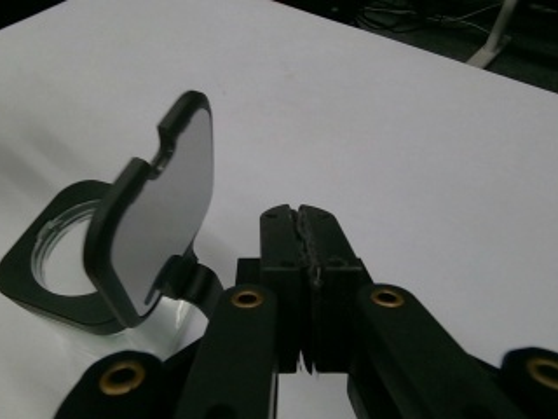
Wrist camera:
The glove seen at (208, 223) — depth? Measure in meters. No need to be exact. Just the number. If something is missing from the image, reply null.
null
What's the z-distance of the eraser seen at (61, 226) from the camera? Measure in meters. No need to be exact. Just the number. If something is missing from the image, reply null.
null
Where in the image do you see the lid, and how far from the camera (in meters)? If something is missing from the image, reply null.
(156, 210), 0.12 m
